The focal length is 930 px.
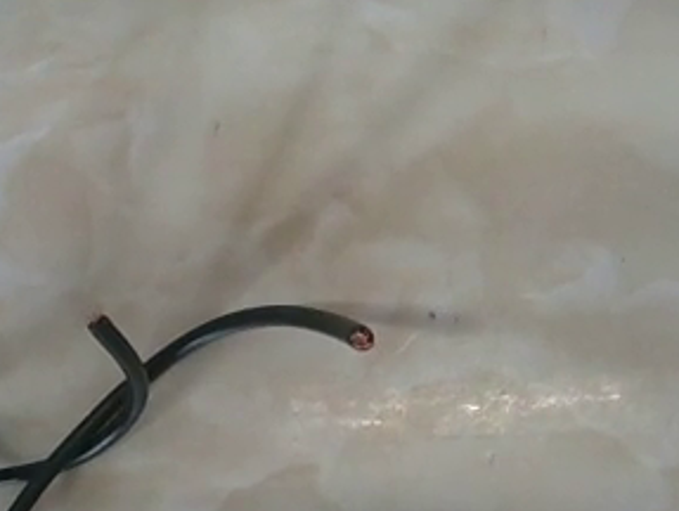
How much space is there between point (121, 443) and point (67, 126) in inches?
2.30

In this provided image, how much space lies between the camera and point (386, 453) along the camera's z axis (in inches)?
5.64

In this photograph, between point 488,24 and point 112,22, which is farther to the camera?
point 112,22

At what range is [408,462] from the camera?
142 millimetres

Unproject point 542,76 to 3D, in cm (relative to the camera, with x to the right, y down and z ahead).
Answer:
(3.0, -2.6, 14.1)

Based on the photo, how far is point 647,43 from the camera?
0.137 meters

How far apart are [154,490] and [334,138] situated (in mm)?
67

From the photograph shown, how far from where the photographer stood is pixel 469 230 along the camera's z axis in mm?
143

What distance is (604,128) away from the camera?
0.137 metres

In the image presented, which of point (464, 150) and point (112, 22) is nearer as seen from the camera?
point (464, 150)

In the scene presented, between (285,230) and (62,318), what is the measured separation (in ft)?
0.151

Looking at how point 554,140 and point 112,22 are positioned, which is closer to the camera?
point 554,140

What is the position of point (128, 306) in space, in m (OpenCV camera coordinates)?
(-0.037, 0.009, 0.161)

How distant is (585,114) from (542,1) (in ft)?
0.060

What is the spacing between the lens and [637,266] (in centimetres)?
13.4

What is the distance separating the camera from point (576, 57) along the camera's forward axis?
0.459 feet

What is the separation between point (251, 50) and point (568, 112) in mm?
53

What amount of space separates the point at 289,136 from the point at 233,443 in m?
0.051

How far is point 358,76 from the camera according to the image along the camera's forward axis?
0.496 ft

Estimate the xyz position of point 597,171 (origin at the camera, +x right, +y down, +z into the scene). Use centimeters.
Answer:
(3.7, -1.2, 13.7)

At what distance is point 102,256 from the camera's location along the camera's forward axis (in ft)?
0.539
